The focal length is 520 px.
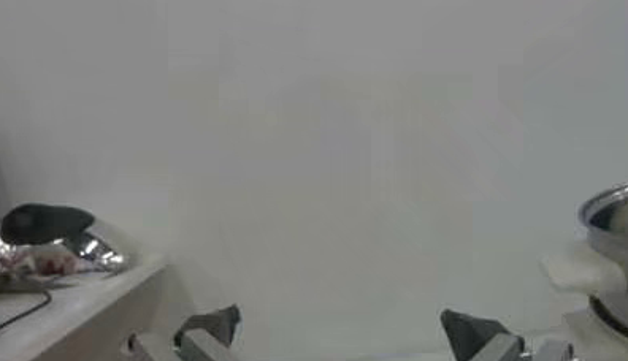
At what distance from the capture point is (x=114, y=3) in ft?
2.29

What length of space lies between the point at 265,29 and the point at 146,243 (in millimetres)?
334

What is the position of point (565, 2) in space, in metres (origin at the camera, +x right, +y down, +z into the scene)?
(0.300, -0.213, 0.618)

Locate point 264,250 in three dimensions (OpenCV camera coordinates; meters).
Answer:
(-0.067, 0.095, 0.706)

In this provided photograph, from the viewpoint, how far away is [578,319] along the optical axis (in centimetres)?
41.2

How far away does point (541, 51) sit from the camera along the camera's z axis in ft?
2.06

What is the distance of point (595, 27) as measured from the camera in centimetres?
61.6

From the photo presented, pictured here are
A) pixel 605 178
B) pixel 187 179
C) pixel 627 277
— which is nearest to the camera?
pixel 627 277

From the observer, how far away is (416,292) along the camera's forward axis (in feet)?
2.24

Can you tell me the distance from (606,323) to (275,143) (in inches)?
17.27

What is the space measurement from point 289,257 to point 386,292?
0.449 ft

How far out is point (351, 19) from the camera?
2.152 ft

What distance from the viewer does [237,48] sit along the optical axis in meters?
0.68

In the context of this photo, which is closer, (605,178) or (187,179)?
(605,178)

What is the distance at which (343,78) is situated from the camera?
2.182ft

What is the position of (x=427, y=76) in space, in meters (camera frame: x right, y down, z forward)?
(0.141, -0.129, 0.650)

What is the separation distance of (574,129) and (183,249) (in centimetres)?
53.3

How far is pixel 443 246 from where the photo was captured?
67.0cm

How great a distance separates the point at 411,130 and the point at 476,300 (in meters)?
0.24

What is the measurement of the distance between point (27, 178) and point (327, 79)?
0.45m

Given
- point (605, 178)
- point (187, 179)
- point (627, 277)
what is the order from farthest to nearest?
1. point (187, 179)
2. point (605, 178)
3. point (627, 277)

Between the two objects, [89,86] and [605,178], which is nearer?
[605,178]

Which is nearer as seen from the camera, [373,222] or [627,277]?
[627,277]
